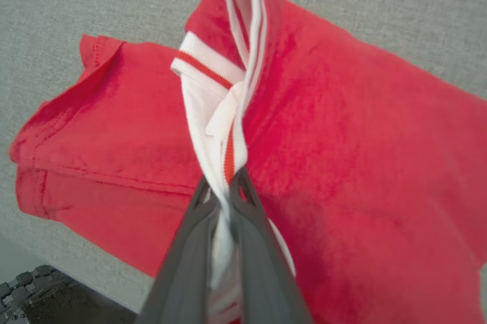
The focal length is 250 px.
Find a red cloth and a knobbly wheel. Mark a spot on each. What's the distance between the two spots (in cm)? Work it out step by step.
Red cloth: pixel (346, 146), depth ≈ 12.8 cm
Knobbly wheel: pixel (5, 297), depth ≈ 39.1 cm
Offset in the image plane ≈ 48.4 cm
Depth offset = 39.1 - 12.8 = 26.3 cm
Distance = sqrt(offset in the image plane^2 + depth offset^2) = sqrt(48.4^2 + 26.3^2) = 55.1 cm
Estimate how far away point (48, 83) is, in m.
0.19
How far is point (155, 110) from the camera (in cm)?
15.0
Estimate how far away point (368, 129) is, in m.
0.13
